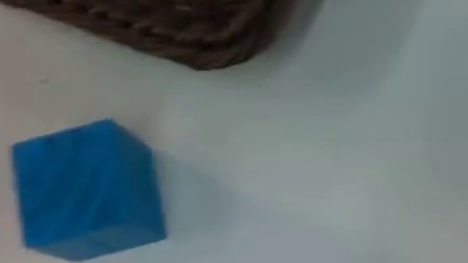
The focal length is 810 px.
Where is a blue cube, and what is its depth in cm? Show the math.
Position in the image: (84, 179)
Edges: (19, 202), (157, 179)
Size in the image = √((157 − 19)² + (202 − 179)²) = 140 px
Physical size ≈ 6.6 cm
Depth = focal length × physical size ÷ size in the image = 810 × 6.6 ÷ 140 = 38.2 cm
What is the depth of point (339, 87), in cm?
39.9
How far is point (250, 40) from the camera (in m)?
0.349
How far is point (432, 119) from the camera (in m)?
0.386
